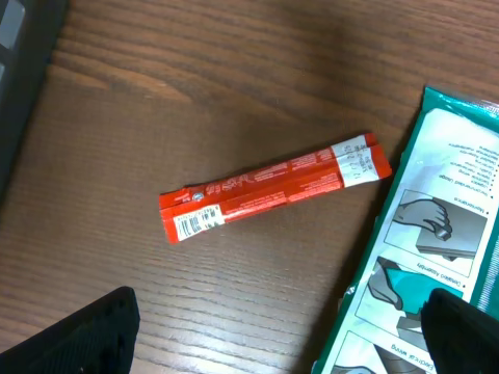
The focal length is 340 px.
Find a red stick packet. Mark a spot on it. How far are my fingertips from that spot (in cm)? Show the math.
Where the fingertips would meet: at (274, 306), depth: about 9.5 cm
Red stick packet: at (200, 207), depth: about 22.5 cm
Ahead = object depth - fingertip depth = 22.5 - 9.5 = 13.0 cm
Right of the fingertips: about -5.1 cm
Down from the fingertips: about -2.0 cm
Total distance = sqrt(ahead^2 + right^2 + down^2) = sqrt(13.0^2 + (-5.1)^2 + (-2.0)^2) = 14.1 cm
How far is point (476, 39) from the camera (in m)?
0.25
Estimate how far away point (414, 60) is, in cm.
24.8
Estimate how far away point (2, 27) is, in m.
0.18
